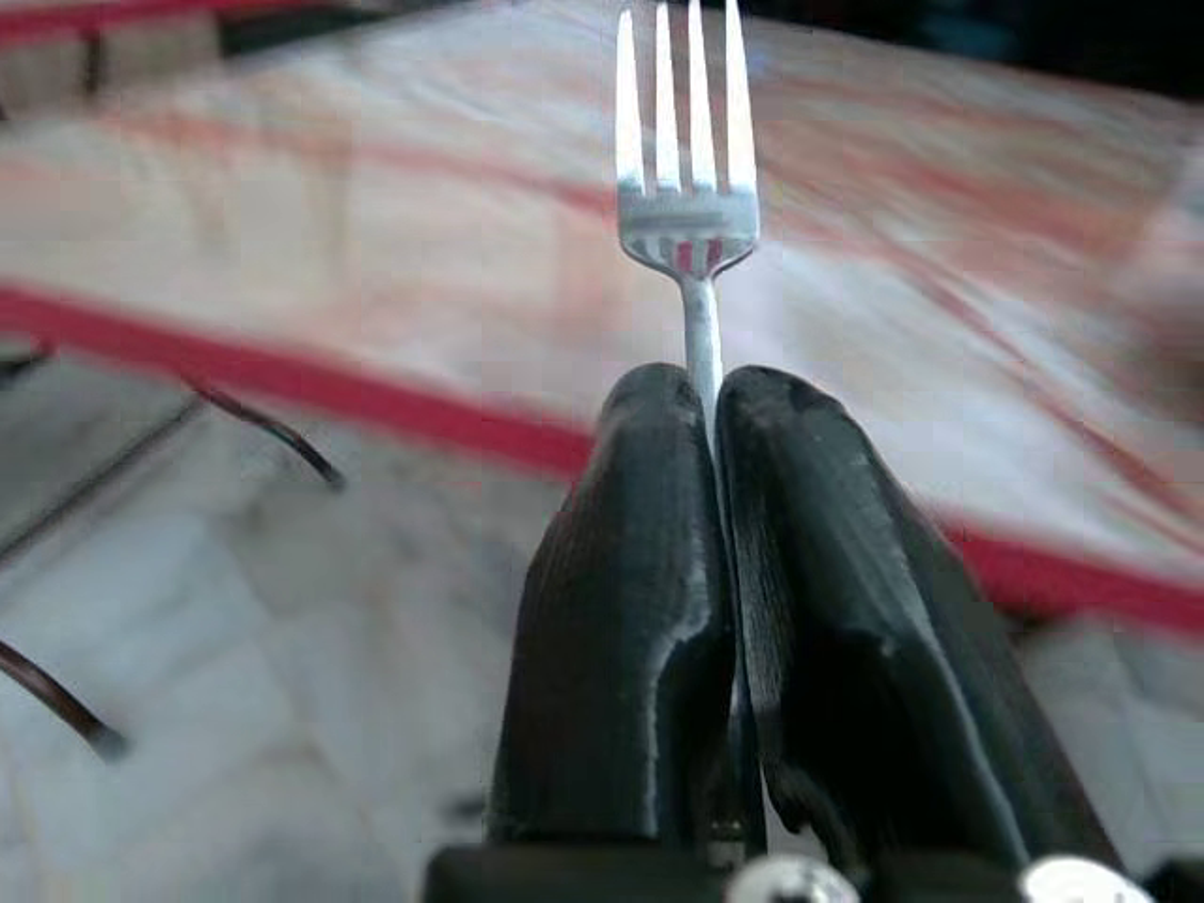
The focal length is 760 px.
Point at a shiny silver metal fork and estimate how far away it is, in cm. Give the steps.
Position in the image: (697, 230)
Edge pixels: (619, 230), (758, 222)
Size in the image = √((758 − 619)² + (230 − 222)²) = 139 px
Actual size ≈ 2.2 cm
Depth = focal length × actual size ÷ size in the image = 760 × 2.2 ÷ 139 = 12.0 cm
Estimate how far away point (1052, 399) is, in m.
0.225
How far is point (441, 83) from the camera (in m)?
0.443
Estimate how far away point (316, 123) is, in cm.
36.0
